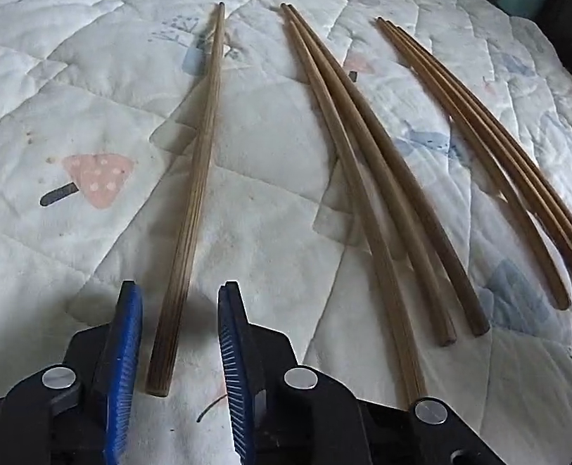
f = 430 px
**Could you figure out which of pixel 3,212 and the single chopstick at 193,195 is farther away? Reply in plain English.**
From the camera's viewpoint, the farther of pixel 3,212 and the single chopstick at 193,195 is the single chopstick at 193,195.

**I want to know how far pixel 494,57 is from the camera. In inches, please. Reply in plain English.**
From the lens, pixel 494,57 is about 13.9 inches away.

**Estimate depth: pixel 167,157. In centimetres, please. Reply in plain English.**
Seen from the camera, pixel 167,157 lies at a depth of 16.5 centimetres.

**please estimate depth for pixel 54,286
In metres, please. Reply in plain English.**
The camera sees pixel 54,286 at a depth of 0.120 metres.

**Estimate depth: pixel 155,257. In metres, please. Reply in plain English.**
In this image, the depth of pixel 155,257 is roughly 0.139 metres.

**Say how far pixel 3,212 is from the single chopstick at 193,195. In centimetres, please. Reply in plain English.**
The 3D distance between pixel 3,212 and the single chopstick at 193,195 comes to 7.0 centimetres.

